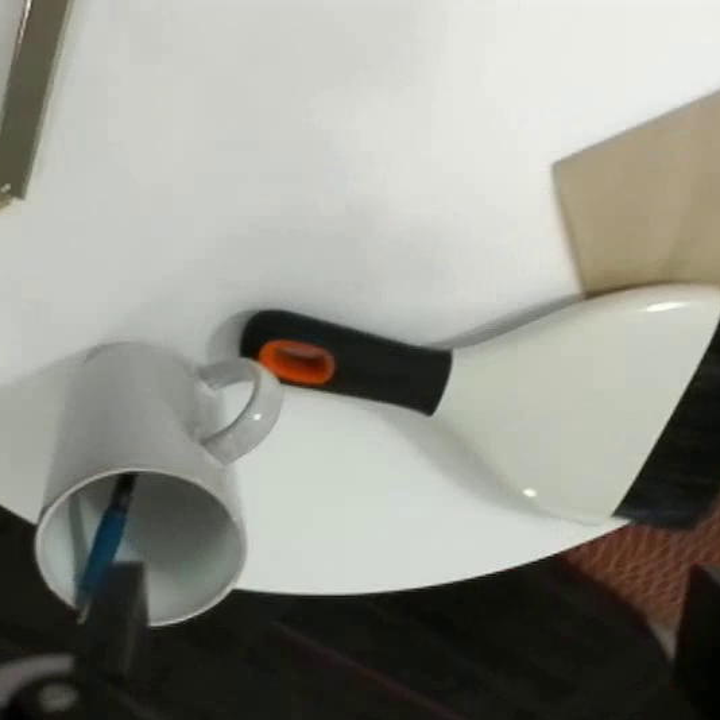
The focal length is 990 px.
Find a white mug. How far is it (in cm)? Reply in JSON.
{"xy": [140, 422], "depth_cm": 42.4}
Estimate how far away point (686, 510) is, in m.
0.584
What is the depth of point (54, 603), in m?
1.578
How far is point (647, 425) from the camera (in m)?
0.541
